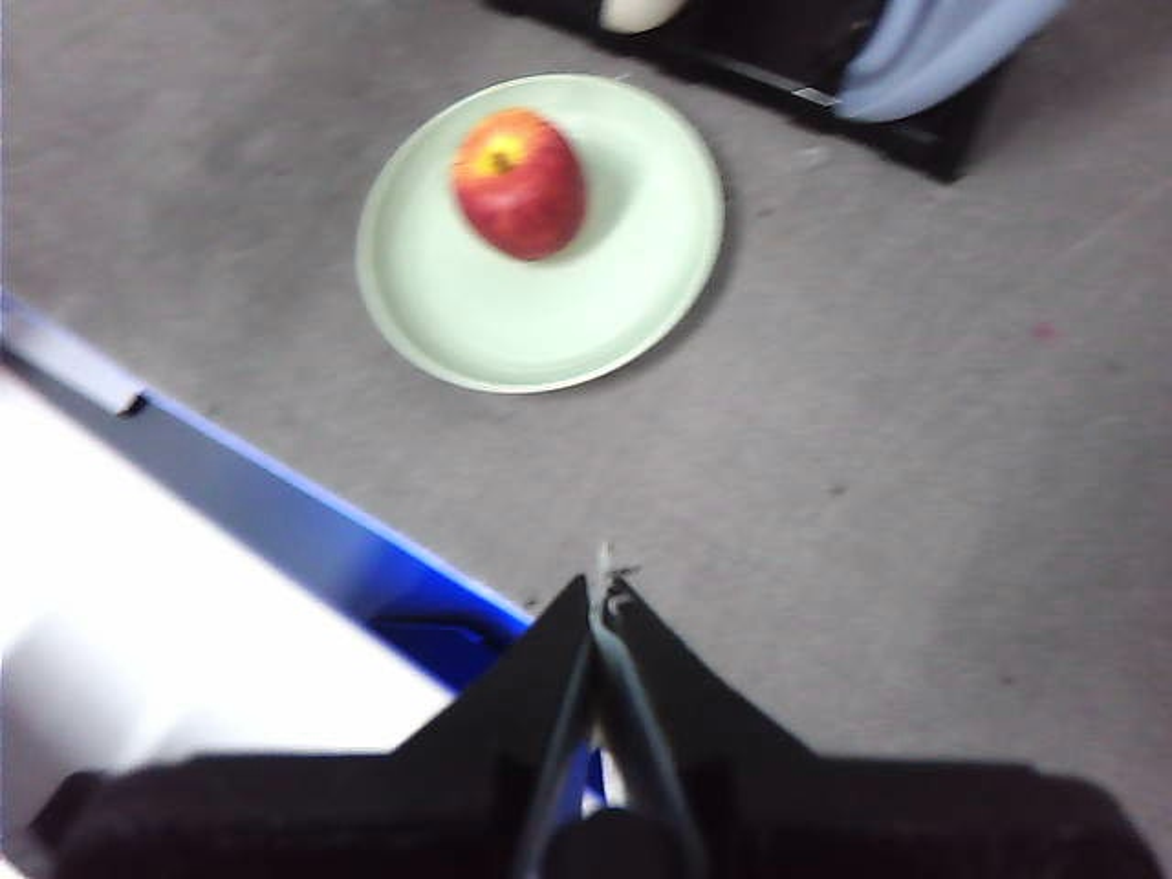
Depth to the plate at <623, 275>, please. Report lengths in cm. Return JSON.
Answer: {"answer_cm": 46.0}
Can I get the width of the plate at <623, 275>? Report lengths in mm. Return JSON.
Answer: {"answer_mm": 207}
